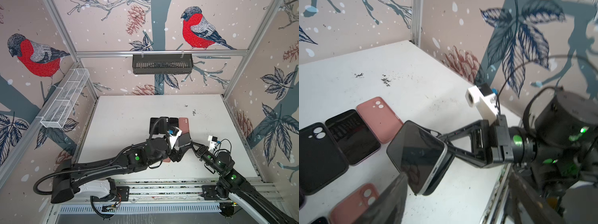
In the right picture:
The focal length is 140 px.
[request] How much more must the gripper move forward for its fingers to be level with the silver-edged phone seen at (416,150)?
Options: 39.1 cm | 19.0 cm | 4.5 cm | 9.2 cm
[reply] 9.2 cm
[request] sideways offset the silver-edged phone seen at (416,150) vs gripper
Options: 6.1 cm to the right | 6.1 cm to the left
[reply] 6.1 cm to the left
